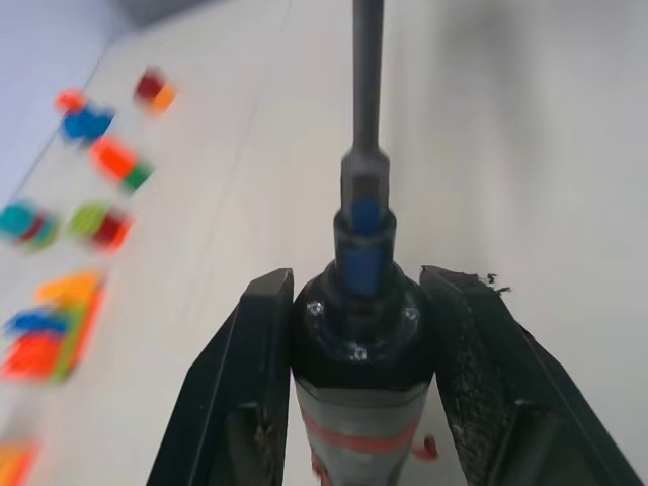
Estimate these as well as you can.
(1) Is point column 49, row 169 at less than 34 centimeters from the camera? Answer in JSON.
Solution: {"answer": false}
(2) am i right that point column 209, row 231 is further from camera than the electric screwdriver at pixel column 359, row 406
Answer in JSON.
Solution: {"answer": true}
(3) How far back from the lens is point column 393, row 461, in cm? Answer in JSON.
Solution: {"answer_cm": 9.7}
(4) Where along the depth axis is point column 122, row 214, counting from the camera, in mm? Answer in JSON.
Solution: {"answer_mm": 424}
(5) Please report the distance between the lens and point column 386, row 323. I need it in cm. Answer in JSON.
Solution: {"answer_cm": 7.6}
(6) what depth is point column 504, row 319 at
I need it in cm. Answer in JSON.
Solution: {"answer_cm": 6.8}
